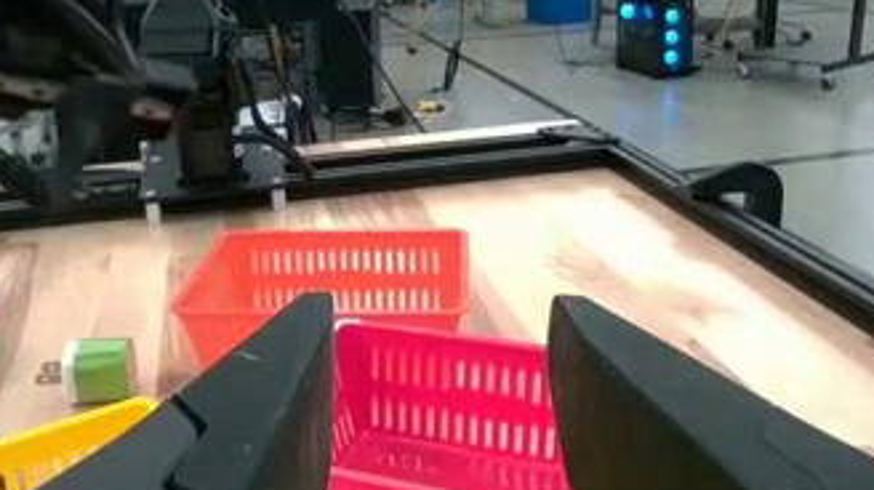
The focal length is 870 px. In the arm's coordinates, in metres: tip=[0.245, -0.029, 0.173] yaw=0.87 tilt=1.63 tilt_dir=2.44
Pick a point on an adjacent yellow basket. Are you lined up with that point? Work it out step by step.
Adjacent yellow basket: pixel (6, 467)
Going straight down, the gripper lands: below the image
Error right in the image ≈ -0.152 m
Error up in the image ≈ 0.178 m
Image right, in the arm's axes = (cos(yaw), sin(yaw)) = (cos(0.87), sin(0.87)) = (0.645, 0.764)
Image up, in the arm's axes = (-sin(yaw), cos(yaw)) = (-0.764, 0.645)
Move = error right × image right + error up × image up = -0.152 × (0.645, 0.764) + 0.178 × (-0.764, 0.645) = (-0.234, -0.001) m
New position = tip + move = (0.245, -0.029) + (-0.234, -0.001) = (0.011, -0.030) m
Distance to move = √((-0.234)² + (-0.001)²) = 0.234 m
Lined up (within 0.02 m)? 0.234 ≥ 0.02, so no
